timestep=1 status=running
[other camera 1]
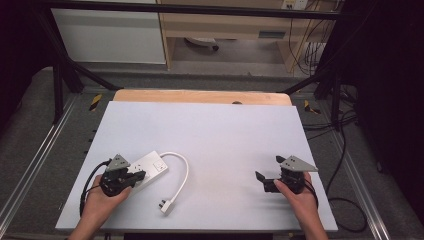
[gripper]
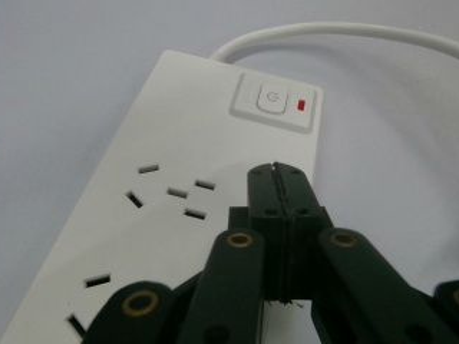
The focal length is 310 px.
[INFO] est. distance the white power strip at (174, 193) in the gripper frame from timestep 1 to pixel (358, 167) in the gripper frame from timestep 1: 9.7 centimeters
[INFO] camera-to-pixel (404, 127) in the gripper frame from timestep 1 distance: 17.5 centimeters
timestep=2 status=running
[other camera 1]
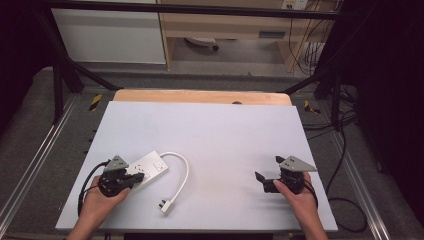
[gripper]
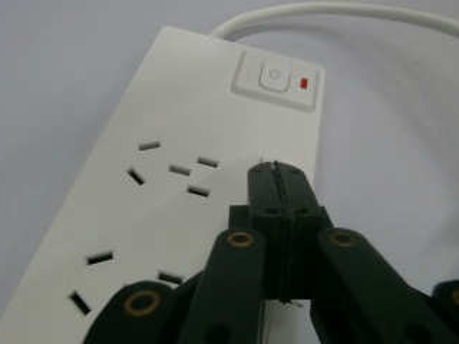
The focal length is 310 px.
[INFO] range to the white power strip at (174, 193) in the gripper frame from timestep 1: 11.9 centimeters
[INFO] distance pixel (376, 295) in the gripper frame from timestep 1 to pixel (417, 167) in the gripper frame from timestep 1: 13.4 centimeters
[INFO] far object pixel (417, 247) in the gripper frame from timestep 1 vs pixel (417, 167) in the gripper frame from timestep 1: pixel (417, 167) in the gripper frame from timestep 1
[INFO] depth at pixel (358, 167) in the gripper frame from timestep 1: 15.9 centimeters
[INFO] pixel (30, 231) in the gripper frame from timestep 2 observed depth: 12.5 centimeters
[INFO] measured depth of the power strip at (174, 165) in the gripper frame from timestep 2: 11.6 centimeters
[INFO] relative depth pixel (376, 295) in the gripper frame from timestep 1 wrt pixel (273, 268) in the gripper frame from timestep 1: -2.6 centimeters
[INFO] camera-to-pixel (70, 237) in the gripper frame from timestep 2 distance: 10.1 centimeters
